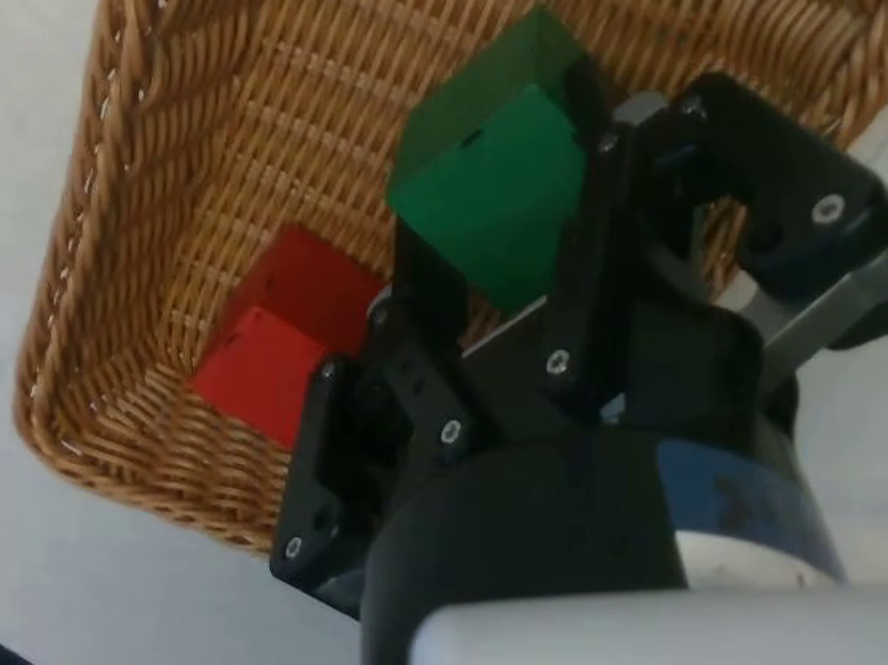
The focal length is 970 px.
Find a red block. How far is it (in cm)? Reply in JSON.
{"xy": [298, 306], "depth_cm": 31.0}
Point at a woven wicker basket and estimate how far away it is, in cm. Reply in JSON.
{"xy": [273, 34], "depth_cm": 30.1}
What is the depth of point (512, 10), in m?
0.284
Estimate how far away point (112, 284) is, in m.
0.333
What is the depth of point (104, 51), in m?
0.261
